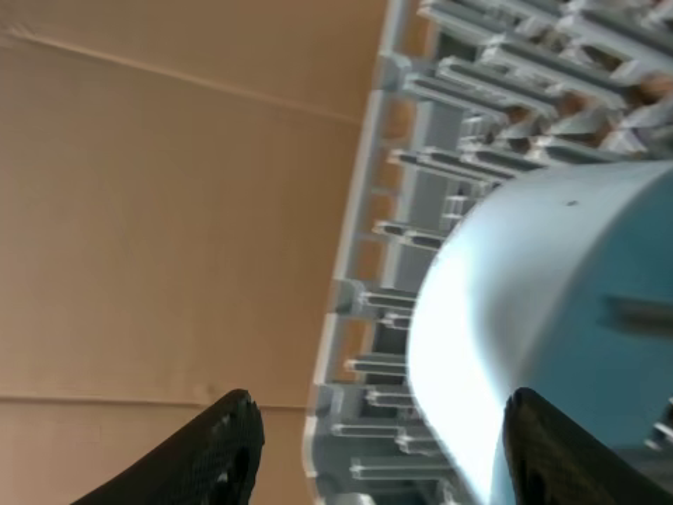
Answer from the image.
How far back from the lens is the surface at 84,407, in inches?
21.8 in

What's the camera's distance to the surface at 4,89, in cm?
47.7 cm

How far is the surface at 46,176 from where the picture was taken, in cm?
50.0 cm

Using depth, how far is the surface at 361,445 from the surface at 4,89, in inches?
19.2 in

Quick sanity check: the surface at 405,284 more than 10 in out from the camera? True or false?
true

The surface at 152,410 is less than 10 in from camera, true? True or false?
false

